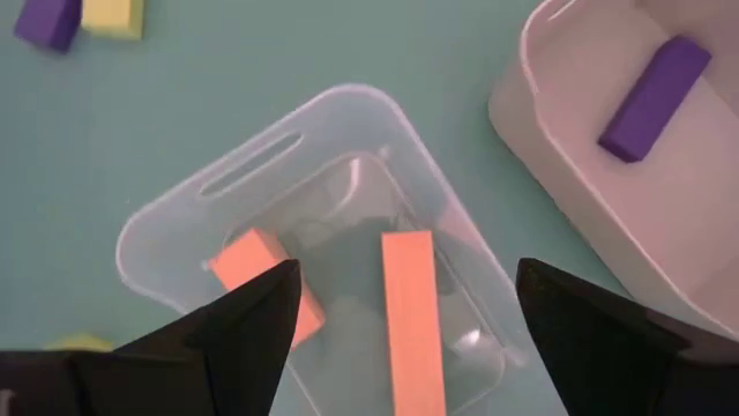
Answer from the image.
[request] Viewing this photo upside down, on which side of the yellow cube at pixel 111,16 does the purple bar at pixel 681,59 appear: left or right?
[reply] left
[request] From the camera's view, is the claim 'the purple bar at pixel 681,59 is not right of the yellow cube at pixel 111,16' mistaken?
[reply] yes
